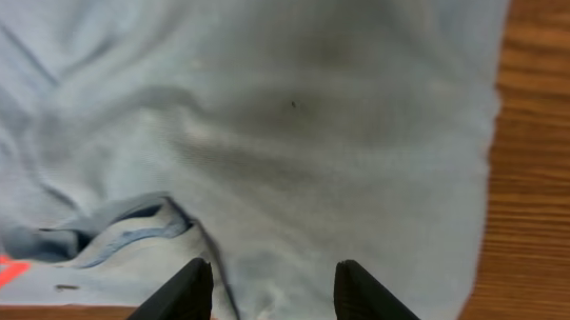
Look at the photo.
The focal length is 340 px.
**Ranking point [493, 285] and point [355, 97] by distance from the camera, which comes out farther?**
The farther one is point [493, 285].

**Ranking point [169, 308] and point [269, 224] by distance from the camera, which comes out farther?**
The farther one is point [269, 224].

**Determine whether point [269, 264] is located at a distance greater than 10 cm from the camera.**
Yes.

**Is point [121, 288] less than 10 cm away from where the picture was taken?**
No.

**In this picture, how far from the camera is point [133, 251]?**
That's 17.6 cm.

